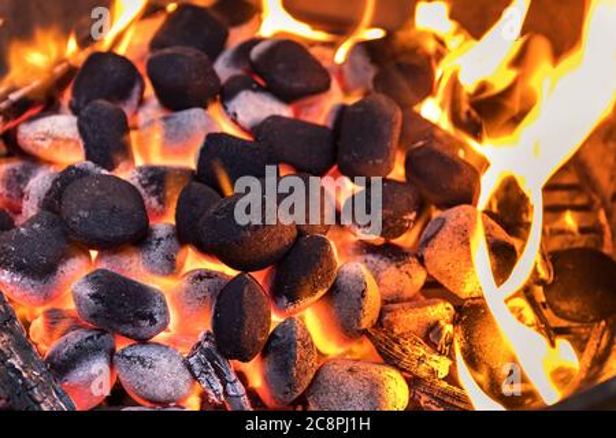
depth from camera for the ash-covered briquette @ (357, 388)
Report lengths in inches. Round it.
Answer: 26 in.
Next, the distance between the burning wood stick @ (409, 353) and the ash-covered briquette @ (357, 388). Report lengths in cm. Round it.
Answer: 4 cm.
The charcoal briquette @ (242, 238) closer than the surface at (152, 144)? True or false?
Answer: True.
